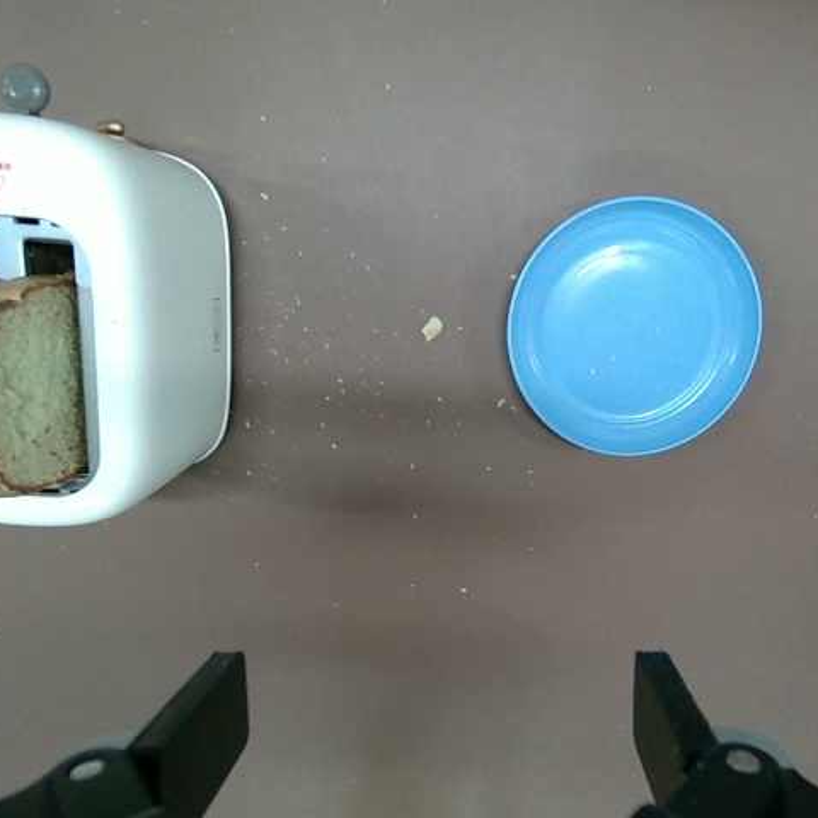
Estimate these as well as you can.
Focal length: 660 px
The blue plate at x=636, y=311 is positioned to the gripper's right.
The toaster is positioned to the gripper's left.
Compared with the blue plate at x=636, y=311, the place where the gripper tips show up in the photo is lower.
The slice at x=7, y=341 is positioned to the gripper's left.
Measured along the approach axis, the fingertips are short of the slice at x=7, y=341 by 0.150 m.
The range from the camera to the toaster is 0.331 m.
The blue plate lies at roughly 0.517 m from the camera.
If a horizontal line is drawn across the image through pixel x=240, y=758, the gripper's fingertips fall above it.
